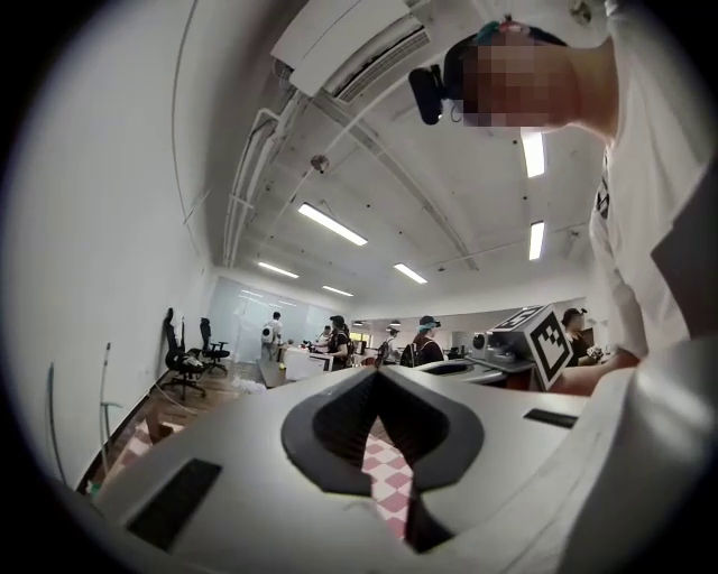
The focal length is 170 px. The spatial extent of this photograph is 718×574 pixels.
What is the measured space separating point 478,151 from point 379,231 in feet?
6.73

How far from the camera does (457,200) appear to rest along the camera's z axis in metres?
2.22

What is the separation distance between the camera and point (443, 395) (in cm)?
6.3

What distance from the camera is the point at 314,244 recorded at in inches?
148.38

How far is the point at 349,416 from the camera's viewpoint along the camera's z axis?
7.1 centimetres

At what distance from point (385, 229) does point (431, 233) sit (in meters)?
0.85

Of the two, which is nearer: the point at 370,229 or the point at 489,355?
the point at 489,355

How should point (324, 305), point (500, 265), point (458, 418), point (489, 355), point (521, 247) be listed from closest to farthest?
point (458, 418) < point (489, 355) < point (521, 247) < point (500, 265) < point (324, 305)

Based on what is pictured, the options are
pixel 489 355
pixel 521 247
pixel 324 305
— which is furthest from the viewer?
pixel 324 305

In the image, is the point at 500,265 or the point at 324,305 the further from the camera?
the point at 324,305

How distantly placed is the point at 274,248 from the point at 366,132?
361.2cm

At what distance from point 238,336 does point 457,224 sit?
5.40 metres

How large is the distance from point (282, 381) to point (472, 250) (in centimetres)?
378.0

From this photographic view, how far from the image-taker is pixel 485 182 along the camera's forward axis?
1.84 metres

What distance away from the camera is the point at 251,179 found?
5.080 feet

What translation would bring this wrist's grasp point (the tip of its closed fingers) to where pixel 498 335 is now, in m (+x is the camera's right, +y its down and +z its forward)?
(0.139, 0.007, 0.052)

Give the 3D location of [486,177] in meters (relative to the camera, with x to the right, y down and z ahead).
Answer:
(1.548, -1.406, 1.773)

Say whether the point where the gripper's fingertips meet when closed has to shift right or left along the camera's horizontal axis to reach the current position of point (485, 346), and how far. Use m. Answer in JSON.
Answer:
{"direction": "right", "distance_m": 0.125}

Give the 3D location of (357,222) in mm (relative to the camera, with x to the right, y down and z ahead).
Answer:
(-222, -1113, 2993)

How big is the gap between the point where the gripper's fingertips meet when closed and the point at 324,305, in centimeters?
516.0

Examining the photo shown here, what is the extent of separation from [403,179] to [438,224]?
3.405ft

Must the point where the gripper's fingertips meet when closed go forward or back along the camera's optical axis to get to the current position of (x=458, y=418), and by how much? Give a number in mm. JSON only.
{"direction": "back", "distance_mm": 60}

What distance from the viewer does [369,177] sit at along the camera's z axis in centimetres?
215.3

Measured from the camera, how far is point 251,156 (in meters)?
1.31

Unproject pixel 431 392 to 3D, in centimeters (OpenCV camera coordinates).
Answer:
(2.8, 5.0, 6.6)

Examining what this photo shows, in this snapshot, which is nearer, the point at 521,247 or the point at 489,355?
the point at 489,355

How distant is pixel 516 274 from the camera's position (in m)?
3.20
